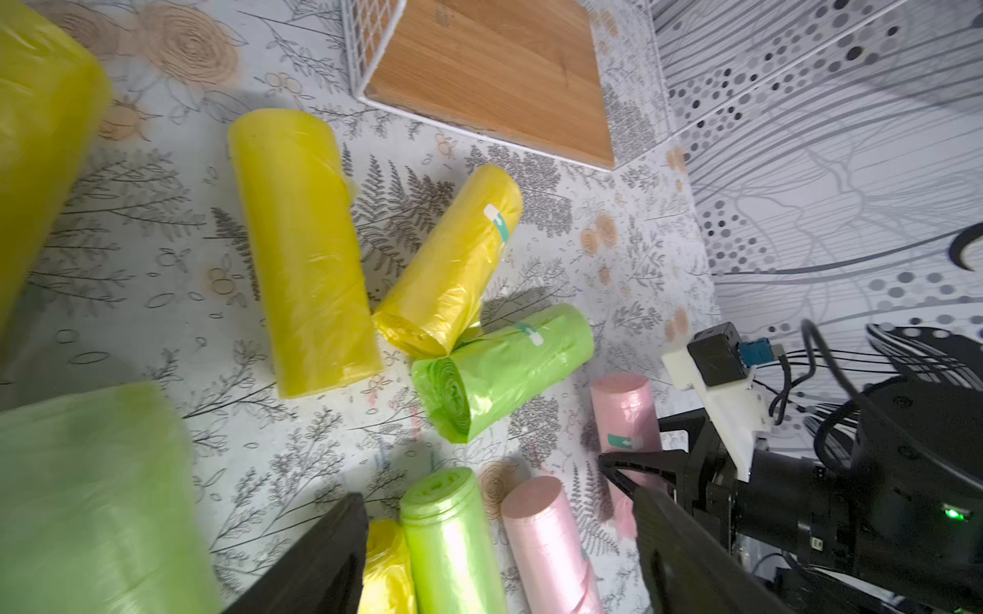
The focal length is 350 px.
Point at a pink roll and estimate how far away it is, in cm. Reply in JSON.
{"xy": [537, 514], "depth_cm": 23.6}
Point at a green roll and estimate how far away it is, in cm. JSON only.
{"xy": [472, 387], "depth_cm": 20.5}
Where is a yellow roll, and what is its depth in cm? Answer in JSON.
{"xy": [295, 197], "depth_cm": 16.8}
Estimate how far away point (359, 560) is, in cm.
8.3
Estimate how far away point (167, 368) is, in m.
0.163
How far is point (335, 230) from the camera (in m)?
0.178
